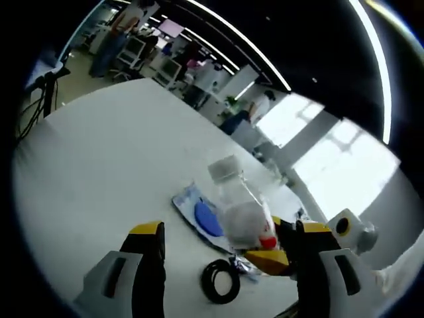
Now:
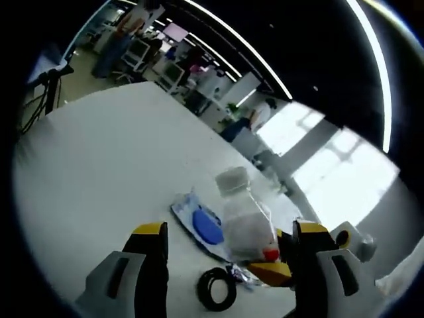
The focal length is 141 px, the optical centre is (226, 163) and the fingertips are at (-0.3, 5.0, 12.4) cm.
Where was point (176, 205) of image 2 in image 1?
[177, 198]
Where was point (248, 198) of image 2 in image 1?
[240, 186]
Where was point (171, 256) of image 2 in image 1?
[170, 253]
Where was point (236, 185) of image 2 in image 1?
[226, 173]
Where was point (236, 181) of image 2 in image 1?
[226, 170]
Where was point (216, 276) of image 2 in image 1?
[219, 268]
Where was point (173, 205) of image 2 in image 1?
[174, 198]
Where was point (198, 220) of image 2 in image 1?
[200, 212]
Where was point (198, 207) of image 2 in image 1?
[199, 200]
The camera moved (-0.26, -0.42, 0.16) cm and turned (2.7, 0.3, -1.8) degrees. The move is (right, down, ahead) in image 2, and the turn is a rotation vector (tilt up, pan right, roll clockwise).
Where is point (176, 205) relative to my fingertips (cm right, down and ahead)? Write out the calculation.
In image 1: (177, 198)
Lens distortion: small
With the camera's turn undone = (177, 198) rotated by (-2.7, -0.3, 1.8) degrees = (174, 204)
Parallax in x = 174 - 176 = -2 px, too small to triangulate
Depth ≈ 30.4 cm
Right of the camera ≈ -11.6 cm
Down from the camera ≈ 9.8 cm
From the fingertips = (right, down, depth) - fingertips = (-11.6, 9.8, 30.4) - (-0.3, 5.0, 12.4) = (-11.3, 4.8, 18.0) cm
Is that point where the fingertips would close? no
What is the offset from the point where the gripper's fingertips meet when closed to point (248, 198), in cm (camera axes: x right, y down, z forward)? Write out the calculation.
In image 1: (240, 186)
Lens distortion: small
With the camera's turn undone = (240, 186) rotated by (-2.7, -0.3, 1.8) degrees = (239, 193)
Parallax in x = 239 - 248 = -9 px, too small to triangulate
Depth ≈ 12.7 cm
Right of the camera = (x - centre x) × depth / focal length = (248 - 226) × 12.7 / 141 = 2.0 cm
Down from the camera = (y - centre y) × depth / focal length = (198 - 163) × 12.7 / 141 = 3.2 cm
From the fingertips = (right, down, depth) - fingertips = (2.0, 3.2, 12.7) - (-0.3, 5.0, 12.4) = (2.3, -1.8, 0.3) cm
Is that point where the fingertips would close? maybe
